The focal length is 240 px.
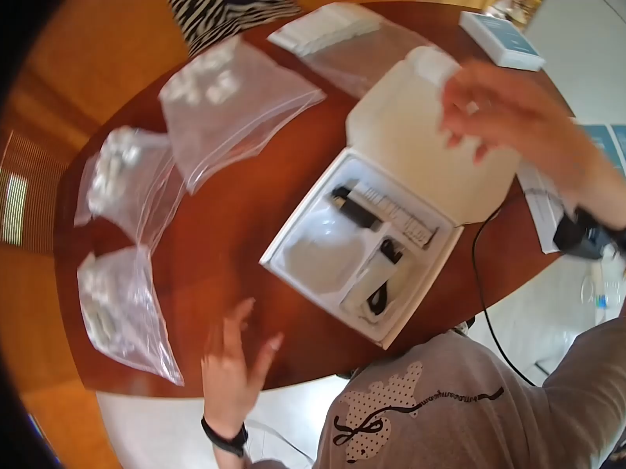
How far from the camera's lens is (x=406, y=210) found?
298mm

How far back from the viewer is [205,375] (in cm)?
20.7

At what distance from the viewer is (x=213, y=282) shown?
0.326 m

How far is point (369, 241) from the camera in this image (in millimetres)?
267

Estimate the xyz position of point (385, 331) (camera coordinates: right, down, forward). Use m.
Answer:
(0.081, 0.113, 0.254)

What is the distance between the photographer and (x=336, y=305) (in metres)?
0.262

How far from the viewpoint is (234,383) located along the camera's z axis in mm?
190

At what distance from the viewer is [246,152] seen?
32.6cm

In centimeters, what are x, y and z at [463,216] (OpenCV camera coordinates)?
(17.9, -2.1, 24.8)

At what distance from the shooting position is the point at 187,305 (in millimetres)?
325

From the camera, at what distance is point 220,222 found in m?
0.333

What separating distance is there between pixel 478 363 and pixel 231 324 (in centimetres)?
24.4

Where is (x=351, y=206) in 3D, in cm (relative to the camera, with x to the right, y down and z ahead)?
(5.0, -3.7, 31.0)
